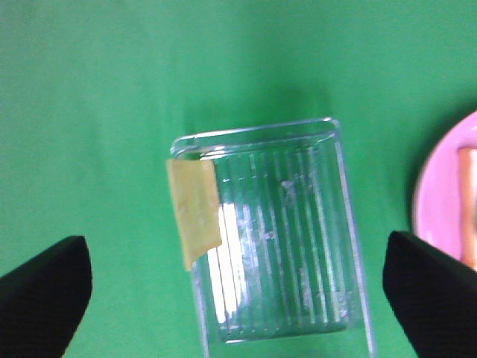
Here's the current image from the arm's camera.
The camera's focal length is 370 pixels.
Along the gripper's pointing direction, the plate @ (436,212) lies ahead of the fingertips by 185mm.
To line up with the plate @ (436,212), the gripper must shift right.
